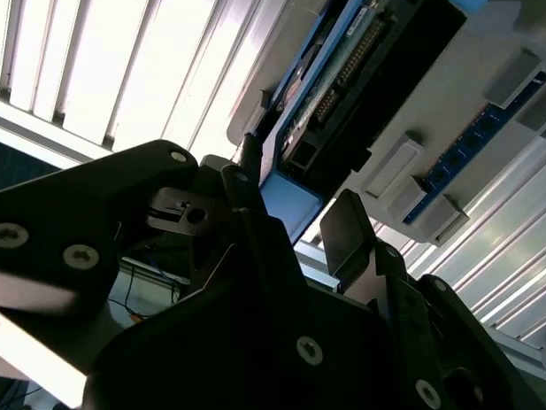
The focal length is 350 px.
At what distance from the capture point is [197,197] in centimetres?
10.4

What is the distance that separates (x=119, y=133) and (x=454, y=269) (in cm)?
33.1

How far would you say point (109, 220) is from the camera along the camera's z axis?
0.264 feet

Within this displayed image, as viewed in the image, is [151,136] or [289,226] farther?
[151,136]

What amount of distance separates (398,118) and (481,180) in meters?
0.09

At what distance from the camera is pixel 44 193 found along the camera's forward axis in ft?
0.25

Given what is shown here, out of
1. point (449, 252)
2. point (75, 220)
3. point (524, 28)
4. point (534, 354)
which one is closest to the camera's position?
point (75, 220)

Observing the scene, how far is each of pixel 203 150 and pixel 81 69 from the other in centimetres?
10.5

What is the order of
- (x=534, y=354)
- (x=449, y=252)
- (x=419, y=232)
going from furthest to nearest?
(x=534, y=354)
(x=449, y=252)
(x=419, y=232)

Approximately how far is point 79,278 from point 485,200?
0.32 metres

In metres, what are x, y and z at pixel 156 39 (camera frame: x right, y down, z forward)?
(-0.081, -0.115, 0.241)

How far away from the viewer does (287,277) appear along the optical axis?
80 mm

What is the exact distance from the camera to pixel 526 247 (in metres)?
0.33

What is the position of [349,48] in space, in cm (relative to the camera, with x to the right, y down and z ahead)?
(2.4, -5.0, 11.2)

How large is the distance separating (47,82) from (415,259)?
0.35 m

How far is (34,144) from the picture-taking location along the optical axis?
280 mm

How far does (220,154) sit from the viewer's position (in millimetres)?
285

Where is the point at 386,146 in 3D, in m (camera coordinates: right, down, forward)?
(0.087, -0.045, 0.269)

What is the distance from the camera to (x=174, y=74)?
253 millimetres

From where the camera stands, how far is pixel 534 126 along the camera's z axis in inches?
9.61

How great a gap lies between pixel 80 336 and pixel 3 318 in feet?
0.04

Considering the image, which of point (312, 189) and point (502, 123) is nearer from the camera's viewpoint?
point (312, 189)

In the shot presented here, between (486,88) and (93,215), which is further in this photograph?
(486,88)
